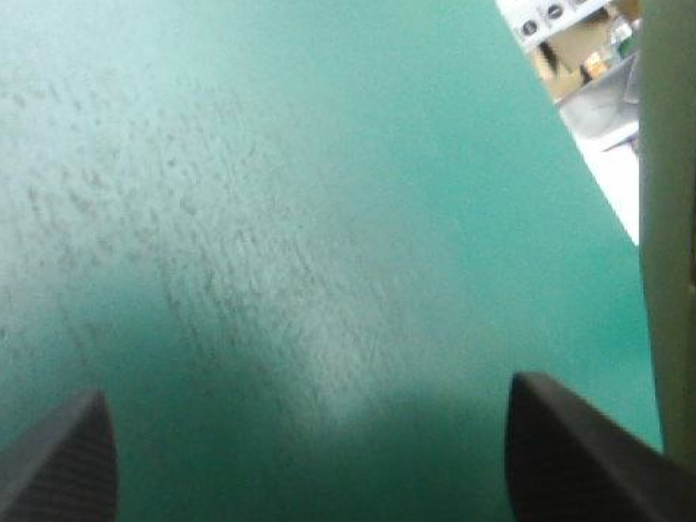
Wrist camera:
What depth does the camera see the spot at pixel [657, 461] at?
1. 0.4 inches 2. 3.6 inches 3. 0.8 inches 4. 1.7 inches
2. 3.6 inches

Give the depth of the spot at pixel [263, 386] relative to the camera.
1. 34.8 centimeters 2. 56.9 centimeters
1. 34.8 centimeters

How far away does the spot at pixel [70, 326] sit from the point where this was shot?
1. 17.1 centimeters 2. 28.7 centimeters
2. 28.7 centimeters

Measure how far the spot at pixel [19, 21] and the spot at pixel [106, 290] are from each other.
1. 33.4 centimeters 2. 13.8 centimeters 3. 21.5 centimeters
2. 13.8 centimeters

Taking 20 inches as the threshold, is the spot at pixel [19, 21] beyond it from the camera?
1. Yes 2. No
2. No

